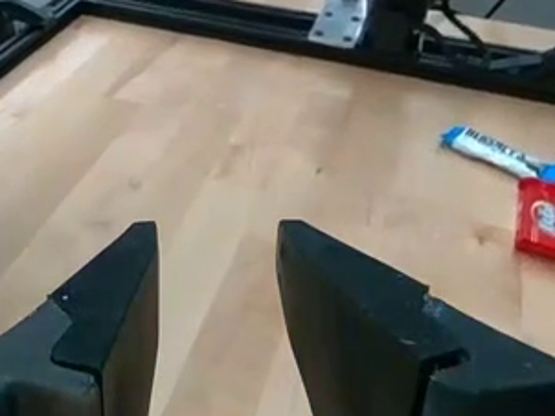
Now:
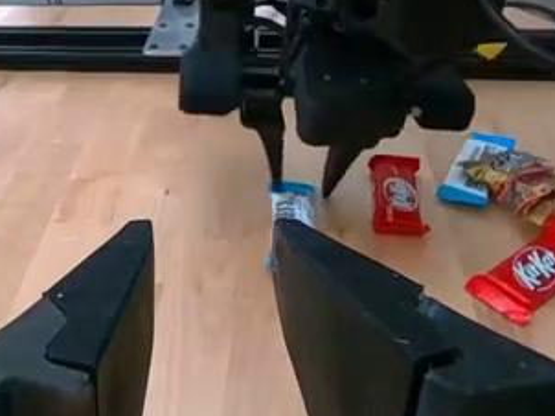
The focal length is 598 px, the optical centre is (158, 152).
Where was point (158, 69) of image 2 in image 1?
[318, 54]
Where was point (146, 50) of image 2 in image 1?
[310, 36]
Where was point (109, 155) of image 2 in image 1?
[266, 127]
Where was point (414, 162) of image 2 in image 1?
out of view
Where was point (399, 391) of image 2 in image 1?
on the gripper
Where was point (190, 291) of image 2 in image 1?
hidden
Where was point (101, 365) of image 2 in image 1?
on the gripper
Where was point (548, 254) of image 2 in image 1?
out of view
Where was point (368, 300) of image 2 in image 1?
on the gripper
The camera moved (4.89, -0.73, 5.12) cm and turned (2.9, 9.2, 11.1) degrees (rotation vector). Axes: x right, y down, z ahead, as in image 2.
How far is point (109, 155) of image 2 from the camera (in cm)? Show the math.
Match in image 1: (266, 127)
Lens distortion: small
Corrected for the turn = (266, 127) rotated by (-2.9, -9.2, -11.1) degrees = (166, 147)
Shift in x = 166 - 109 = 57 px
Pixels from centre = 166 - 158 = 8 px
Depth = (focal length · move right - pixels from centre · move ahead) / shift = (598 · 4.89 - 8 · 5.12) / 57 = (2924.22 - 40.96) / 57 = 2883.26 / 57 = 50.6 cm
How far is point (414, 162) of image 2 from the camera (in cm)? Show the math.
Match in image 1: out of view, so can't triangulate
Depth by eye ≈ 45.2 cm
